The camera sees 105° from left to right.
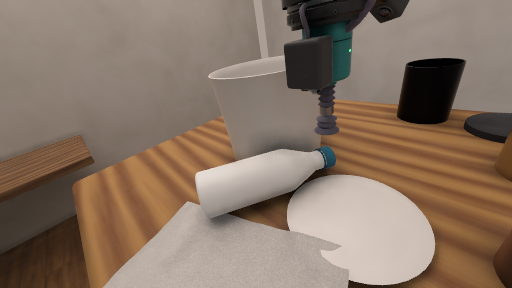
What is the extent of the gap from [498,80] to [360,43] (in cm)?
114.2

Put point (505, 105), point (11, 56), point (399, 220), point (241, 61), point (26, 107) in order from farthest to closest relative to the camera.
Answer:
point (241, 61) → point (505, 105) → point (26, 107) → point (11, 56) → point (399, 220)

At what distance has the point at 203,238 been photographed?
29.1cm

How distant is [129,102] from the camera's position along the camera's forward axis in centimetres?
169.6

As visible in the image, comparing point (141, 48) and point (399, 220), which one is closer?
point (399, 220)

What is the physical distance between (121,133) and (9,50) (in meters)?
0.774

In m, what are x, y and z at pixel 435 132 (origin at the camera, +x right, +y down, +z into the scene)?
(0.396, -0.025, 0.434)

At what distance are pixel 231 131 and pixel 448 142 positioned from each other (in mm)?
438

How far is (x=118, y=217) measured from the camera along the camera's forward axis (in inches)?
14.29

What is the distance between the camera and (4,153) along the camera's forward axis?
127.7 cm

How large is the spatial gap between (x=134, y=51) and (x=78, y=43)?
1.150ft

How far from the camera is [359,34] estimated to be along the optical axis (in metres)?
2.100

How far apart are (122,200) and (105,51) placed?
163.4 centimetres

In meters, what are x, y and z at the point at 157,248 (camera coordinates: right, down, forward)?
(-0.145, 0.154, 0.290)

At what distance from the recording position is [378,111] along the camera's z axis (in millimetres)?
575

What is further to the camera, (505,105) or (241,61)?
(241,61)

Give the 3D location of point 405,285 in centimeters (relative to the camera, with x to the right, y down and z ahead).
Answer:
(15.4, 14.6, 20.2)

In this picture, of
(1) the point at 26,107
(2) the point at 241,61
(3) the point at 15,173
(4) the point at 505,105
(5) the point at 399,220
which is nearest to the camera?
(5) the point at 399,220

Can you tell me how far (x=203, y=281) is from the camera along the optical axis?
0.780ft

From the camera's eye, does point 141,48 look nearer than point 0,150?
No

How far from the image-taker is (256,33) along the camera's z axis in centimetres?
248.0

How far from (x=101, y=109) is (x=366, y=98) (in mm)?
2671

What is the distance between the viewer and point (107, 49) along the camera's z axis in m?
1.514
